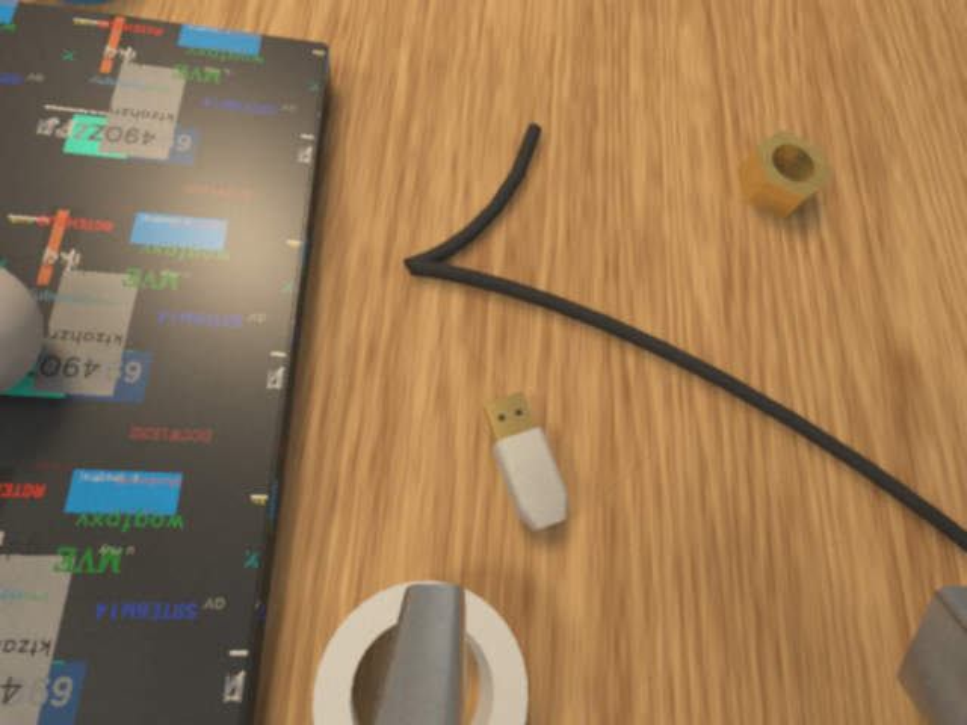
Question: What's the left-right separation from the fingertips to the roll of tape at (380,615)?
(A) 5.2 cm right (B) 5.2 cm left
Answer: B

Question: up or down, end-effector frame, gripper line to the nut at (792,165), how far
(A) 2.8 cm down (B) 2.8 cm up
Answer: B

Question: How far forward along the approach axis does the roll of tape at (380,615) sit relative to the gripper's fingertips?
(A) 0.5 cm (B) 1.1 cm (C) 2.1 cm (D) 4.3 cm
Answer: D

